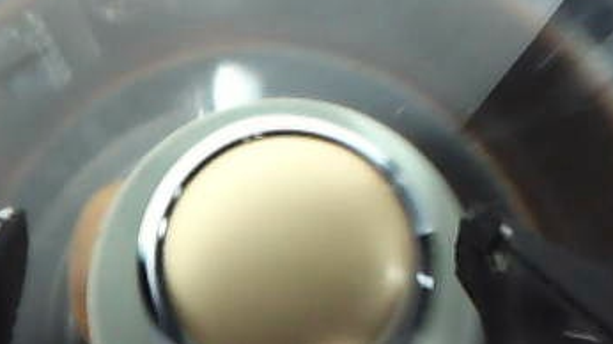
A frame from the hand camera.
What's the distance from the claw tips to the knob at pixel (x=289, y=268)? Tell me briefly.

The gap between the jaw tips and the knob at pixel (x=289, y=268) is about 11 mm.

